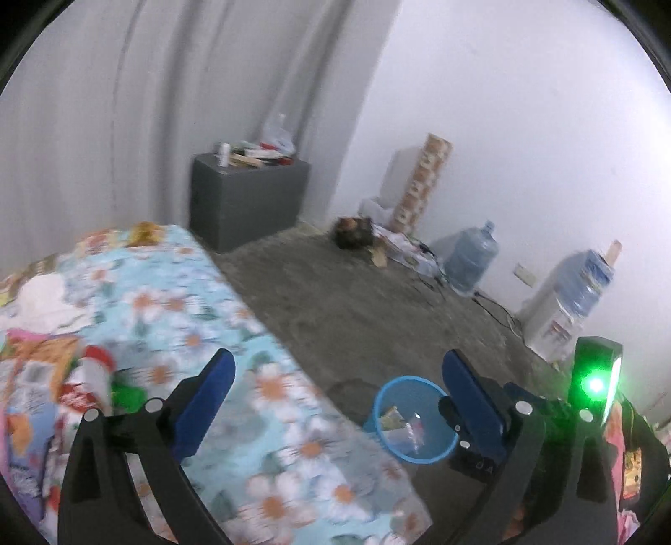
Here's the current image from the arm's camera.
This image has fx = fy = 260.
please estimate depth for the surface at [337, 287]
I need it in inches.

46.3 in

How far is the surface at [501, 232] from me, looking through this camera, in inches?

53.2 in

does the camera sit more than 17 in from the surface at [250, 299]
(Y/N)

Y

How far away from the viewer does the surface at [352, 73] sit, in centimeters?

102.6 cm

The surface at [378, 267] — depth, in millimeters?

1423 mm

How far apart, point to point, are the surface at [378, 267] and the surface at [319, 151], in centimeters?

74.1 cm

